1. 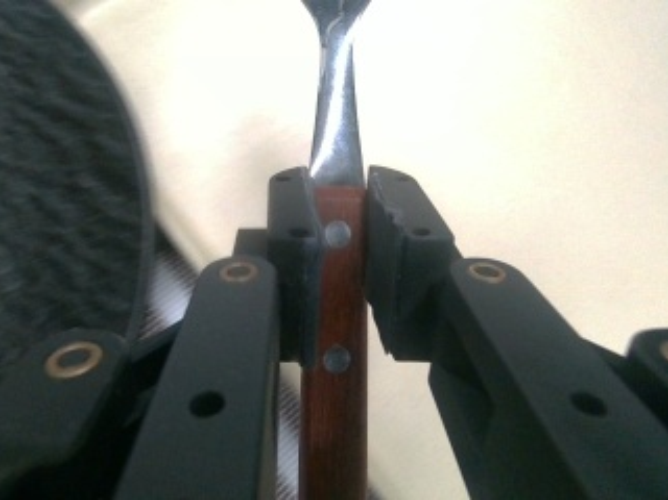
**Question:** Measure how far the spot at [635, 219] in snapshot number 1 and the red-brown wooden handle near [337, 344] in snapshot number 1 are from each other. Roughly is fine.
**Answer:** about 17 centimeters

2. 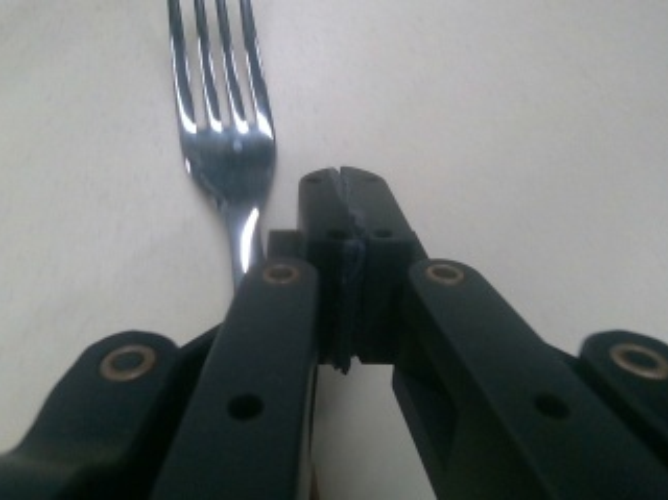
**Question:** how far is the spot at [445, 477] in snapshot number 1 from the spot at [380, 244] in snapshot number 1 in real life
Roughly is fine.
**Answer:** about 10 centimeters

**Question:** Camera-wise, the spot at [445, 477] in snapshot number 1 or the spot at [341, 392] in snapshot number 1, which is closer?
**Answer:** the spot at [341, 392] in snapshot number 1

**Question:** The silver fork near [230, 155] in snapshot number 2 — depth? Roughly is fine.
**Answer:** about 12 centimeters

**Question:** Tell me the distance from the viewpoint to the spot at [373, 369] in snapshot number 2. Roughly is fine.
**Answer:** about 11 centimeters

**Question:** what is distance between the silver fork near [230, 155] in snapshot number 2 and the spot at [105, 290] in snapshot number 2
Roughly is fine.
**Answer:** about 5 centimeters

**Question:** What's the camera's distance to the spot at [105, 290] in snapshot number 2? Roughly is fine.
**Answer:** about 11 centimeters

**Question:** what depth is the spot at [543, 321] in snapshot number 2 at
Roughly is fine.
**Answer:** about 13 centimeters

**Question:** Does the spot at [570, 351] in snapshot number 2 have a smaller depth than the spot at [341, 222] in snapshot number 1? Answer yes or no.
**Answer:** no

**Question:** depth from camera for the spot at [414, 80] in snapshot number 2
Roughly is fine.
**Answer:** about 13 centimeters

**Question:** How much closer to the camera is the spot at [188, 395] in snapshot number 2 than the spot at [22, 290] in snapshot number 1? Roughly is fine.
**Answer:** 6 centimeters

